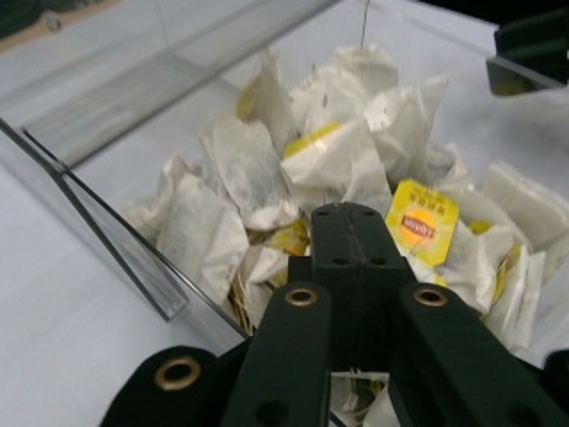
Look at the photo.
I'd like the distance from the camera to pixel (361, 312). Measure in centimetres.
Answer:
Close to 8.1 cm.
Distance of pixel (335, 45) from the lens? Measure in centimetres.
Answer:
Around 18.5 cm.
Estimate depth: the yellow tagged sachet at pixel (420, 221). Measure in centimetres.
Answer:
The camera is 15.5 cm from the yellow tagged sachet at pixel (420, 221).
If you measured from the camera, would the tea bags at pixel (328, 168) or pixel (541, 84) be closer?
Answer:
The tea bags at pixel (328, 168) is in front.
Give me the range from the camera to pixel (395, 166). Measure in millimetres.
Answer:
Roughly 161 mm.
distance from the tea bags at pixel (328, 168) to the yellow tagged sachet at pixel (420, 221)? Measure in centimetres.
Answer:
About 4.4 cm apart.
